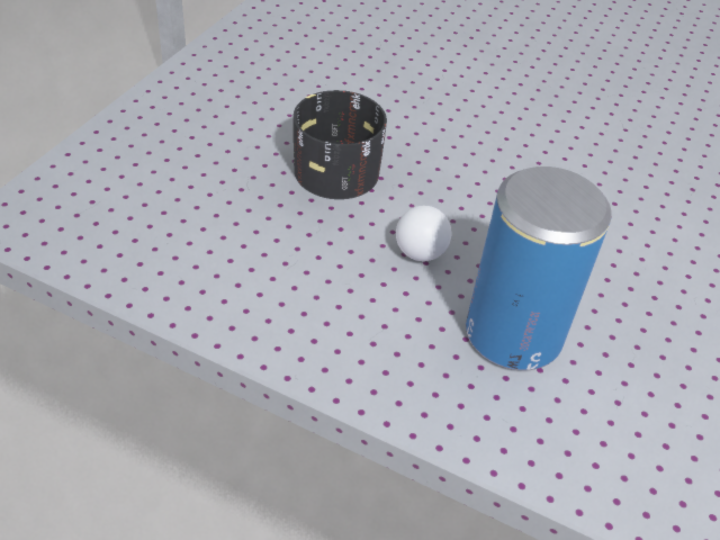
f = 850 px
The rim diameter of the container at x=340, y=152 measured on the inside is 6.7 centimetres.
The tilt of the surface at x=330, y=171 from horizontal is 88°.
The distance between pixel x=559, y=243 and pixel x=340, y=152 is 21.3 centimetres.
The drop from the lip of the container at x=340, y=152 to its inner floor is 4.7 centimetres.
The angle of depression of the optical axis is 46°.
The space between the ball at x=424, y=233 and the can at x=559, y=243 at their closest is 4.3 centimetres.
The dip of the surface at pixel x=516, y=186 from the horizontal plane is 0°.
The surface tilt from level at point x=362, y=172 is 88°.
